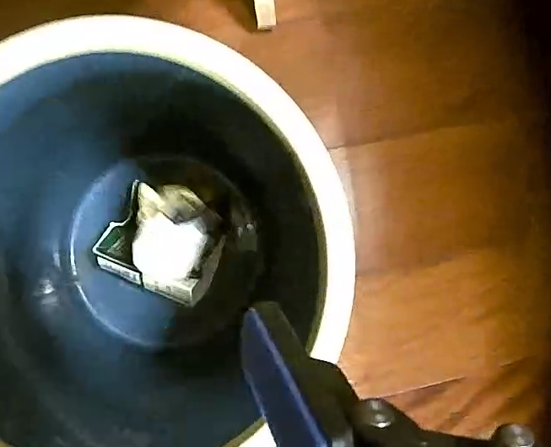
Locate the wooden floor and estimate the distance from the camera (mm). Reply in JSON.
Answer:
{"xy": [457, 112], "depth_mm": 477}

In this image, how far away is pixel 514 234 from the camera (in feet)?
1.576

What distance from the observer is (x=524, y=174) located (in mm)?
482

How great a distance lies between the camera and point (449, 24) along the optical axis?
478 millimetres

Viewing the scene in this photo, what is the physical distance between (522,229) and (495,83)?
142mm

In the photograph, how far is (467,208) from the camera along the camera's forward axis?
477mm

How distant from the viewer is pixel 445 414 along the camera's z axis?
474 millimetres

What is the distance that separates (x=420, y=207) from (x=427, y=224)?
0.057 feet

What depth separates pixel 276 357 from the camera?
103mm

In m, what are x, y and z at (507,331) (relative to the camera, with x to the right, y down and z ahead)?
(0.239, 0.108, 0.479)

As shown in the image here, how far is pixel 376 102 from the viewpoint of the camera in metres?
0.472

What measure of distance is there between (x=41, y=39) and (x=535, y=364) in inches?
20.64

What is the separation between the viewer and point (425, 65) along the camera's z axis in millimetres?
476

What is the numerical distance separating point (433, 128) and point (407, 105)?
0.033 metres

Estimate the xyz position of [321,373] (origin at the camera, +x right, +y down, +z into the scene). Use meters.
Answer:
(0.010, 0.028, 0.098)
